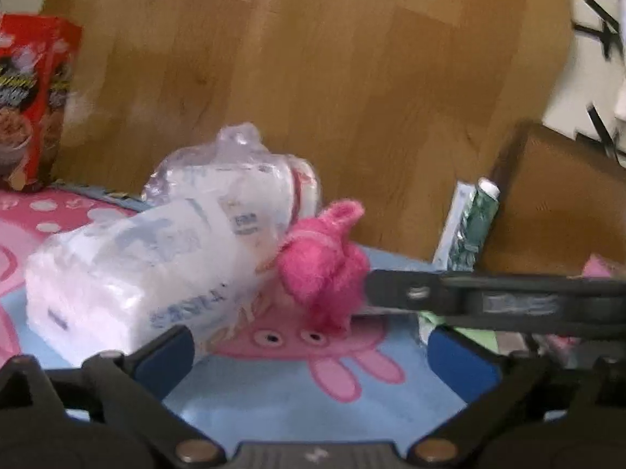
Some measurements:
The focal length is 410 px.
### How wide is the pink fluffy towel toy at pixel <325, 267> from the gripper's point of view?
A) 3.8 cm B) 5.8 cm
B)

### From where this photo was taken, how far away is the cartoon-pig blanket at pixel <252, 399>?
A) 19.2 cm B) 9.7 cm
A)

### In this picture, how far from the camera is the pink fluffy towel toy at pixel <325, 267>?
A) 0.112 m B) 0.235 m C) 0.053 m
B)

